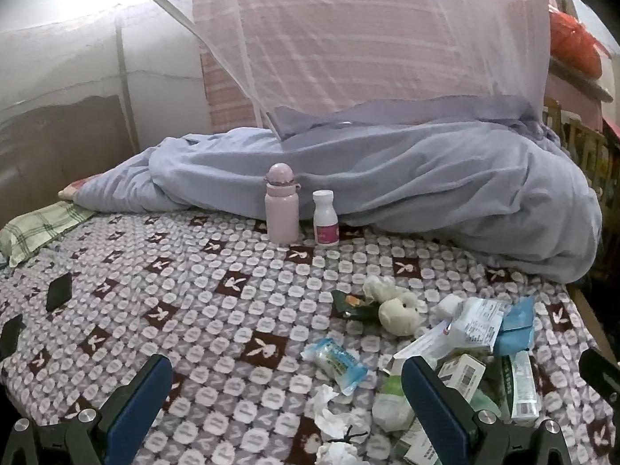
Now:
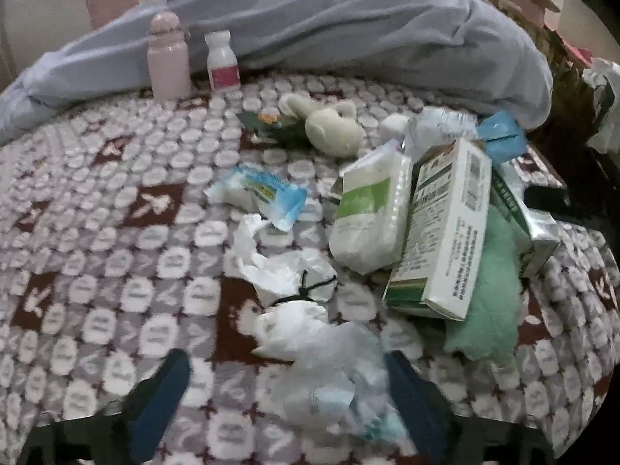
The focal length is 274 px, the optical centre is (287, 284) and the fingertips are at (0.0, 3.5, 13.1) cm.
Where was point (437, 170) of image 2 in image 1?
[446, 374]
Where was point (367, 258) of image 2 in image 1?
[389, 424]
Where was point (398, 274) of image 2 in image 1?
[403, 437]
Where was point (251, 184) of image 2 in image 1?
[332, 359]
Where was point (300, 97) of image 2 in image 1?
[379, 279]
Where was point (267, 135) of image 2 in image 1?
[351, 312]
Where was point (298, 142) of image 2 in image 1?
[372, 320]
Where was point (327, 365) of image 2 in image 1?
out of view
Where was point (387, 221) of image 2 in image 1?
[404, 405]
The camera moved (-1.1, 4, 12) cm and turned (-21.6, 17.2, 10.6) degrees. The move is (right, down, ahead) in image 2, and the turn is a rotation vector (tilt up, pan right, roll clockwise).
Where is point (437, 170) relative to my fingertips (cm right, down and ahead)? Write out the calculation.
In image 1: (446, 374)
Lens distortion: too large to triangulate
Depth by eye ≈ 13.7 cm
Right of the camera ≈ 9.0 cm
Down from the camera ≈ -6.8 cm
Offset = (right, down, depth) - fingertips = (9.0, -6.8, 13.7) - (0.0, 3.5, 13.1) = (9.0, -10.3, 0.6) cm
Between the fingers? no
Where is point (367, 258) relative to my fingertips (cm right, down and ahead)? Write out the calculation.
In image 1: (389, 424)
Lens distortion: too large to triangulate
Depth by eye ≈ 15.8 cm
Right of the camera ≈ 4.8 cm
Down from the camera ≈ -1.5 cm
Offset = (right, down, depth) - fingertips = (4.8, -1.5, 15.8) - (0.0, 3.5, 13.1) = (4.8, -5.0, 2.7) cm
Between the fingers? no
